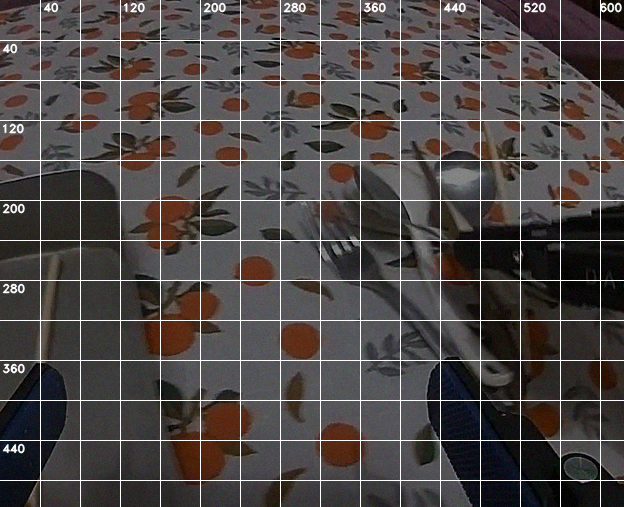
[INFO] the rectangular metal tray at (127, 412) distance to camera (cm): 20.6
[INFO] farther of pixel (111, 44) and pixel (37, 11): pixel (37, 11)
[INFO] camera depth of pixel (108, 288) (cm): 24.9
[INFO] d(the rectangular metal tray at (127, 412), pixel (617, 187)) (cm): 40.2
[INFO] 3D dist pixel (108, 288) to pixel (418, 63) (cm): 37.7
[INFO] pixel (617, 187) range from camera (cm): 37.4
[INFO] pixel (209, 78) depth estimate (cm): 41.2
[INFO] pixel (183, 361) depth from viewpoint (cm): 22.9
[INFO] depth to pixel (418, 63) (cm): 47.8
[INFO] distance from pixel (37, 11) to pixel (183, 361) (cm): 53.6
